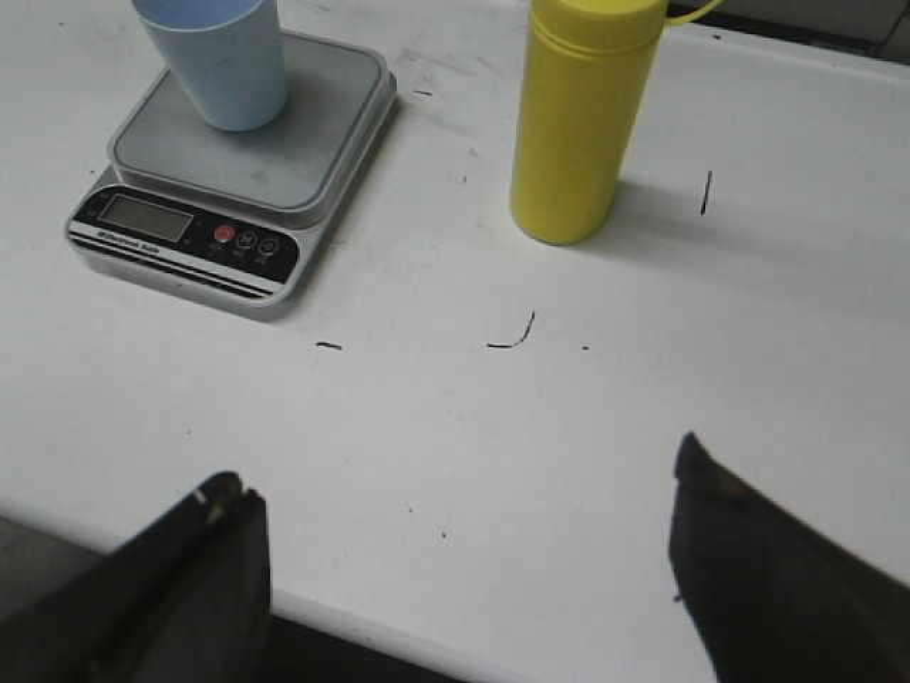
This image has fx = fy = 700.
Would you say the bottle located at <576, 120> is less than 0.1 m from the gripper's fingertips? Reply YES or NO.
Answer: NO.
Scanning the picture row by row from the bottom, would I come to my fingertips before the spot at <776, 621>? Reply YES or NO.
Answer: NO.
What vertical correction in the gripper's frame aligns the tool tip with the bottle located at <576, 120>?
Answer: 0.044 m up.
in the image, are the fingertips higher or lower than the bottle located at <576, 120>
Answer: Lower.
